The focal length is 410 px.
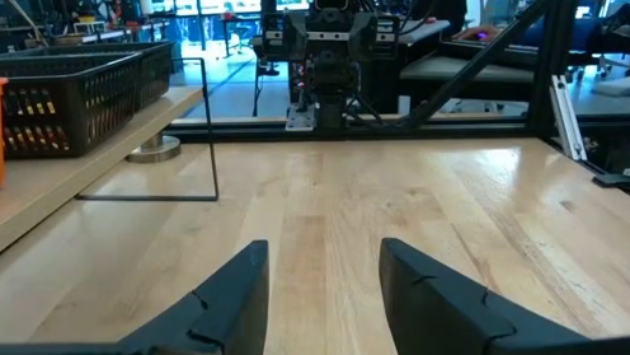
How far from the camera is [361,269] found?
0.394m

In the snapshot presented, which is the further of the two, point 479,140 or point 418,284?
point 479,140

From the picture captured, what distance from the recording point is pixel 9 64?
31.5 cm

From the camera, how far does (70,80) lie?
0.749 feet

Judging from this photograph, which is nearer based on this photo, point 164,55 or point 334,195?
point 164,55

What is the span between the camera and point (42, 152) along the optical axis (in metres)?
0.250

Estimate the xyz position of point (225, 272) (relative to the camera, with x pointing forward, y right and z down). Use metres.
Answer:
(0.083, -0.018, 0.019)

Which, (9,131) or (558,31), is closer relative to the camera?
(9,131)

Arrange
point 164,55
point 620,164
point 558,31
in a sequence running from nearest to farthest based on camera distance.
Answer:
1. point 164,55
2. point 558,31
3. point 620,164

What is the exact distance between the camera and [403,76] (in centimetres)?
103.0

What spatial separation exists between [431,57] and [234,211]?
865mm

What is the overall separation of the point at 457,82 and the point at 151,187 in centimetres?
53.5

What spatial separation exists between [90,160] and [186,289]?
15.9cm

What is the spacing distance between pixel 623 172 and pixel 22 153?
894 millimetres

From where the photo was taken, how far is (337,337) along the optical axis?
313mm

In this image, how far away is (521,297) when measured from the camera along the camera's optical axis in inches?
14.05

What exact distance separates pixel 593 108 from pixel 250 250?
99.4cm

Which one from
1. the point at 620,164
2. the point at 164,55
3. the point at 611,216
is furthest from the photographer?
the point at 620,164

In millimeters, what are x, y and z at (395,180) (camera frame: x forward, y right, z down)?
(586, 111, 4)

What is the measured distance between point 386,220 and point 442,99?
35.2 cm

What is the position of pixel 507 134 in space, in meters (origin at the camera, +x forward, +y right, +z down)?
(0.757, 0.339, -0.076)

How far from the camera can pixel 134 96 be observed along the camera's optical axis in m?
0.330

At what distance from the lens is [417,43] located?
1107 millimetres
